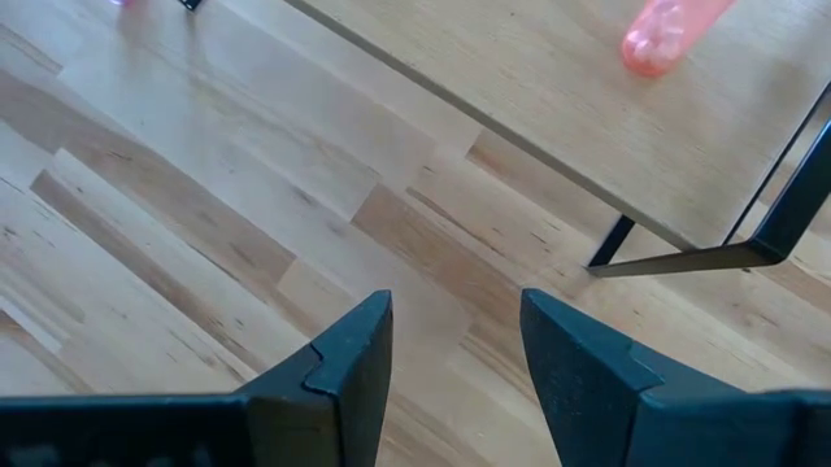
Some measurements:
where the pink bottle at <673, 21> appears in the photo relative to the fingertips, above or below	above
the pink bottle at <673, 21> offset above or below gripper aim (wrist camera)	up 75mm
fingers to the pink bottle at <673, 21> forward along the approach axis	77mm
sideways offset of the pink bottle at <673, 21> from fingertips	right 82mm
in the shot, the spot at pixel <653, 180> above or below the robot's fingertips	above
